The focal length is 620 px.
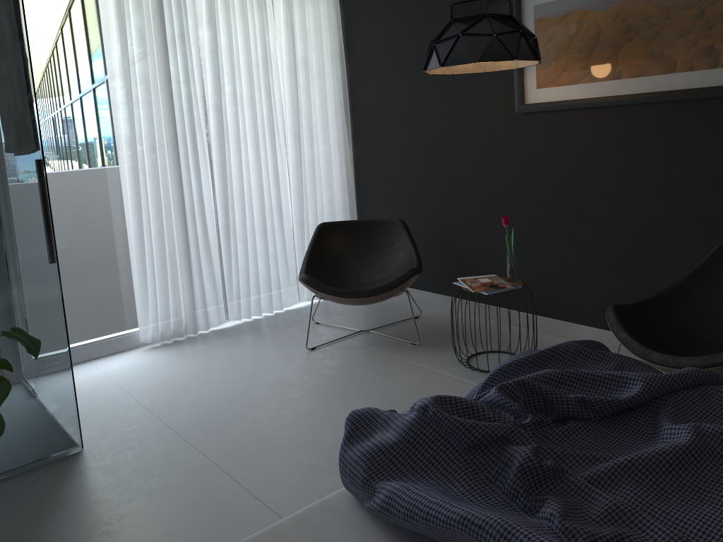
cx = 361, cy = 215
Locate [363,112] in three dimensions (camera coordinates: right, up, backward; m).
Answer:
(0.02, 0.80, -4.83)

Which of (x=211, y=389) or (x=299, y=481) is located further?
(x=211, y=389)

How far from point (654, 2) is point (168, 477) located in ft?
10.0

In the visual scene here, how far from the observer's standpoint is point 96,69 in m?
3.86

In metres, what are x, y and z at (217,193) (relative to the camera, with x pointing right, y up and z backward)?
(-0.99, 0.15, -4.32)

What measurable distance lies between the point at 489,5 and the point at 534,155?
3.41 feet

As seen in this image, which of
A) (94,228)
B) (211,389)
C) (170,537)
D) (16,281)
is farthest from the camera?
(94,228)

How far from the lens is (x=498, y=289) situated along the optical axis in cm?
318

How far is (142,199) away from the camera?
3.98m

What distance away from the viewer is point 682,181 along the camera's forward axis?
3046 millimetres

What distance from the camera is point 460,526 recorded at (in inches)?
43.3

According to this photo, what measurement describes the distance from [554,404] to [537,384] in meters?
0.06

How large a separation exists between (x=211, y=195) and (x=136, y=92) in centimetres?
82

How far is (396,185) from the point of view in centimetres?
466

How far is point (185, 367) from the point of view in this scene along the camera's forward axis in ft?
12.0

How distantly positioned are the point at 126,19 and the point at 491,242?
8.79 ft

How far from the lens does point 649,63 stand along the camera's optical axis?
10.1 ft

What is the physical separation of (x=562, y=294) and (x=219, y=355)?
6.86 ft

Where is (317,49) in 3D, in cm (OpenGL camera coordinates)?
(-33, 126, -472)

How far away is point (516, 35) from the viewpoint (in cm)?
294

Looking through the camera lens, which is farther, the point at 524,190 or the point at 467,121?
the point at 467,121

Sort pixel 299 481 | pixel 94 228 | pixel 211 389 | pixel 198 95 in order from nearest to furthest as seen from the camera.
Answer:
pixel 299 481
pixel 211 389
pixel 94 228
pixel 198 95

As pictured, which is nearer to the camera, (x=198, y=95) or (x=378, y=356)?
(x=378, y=356)
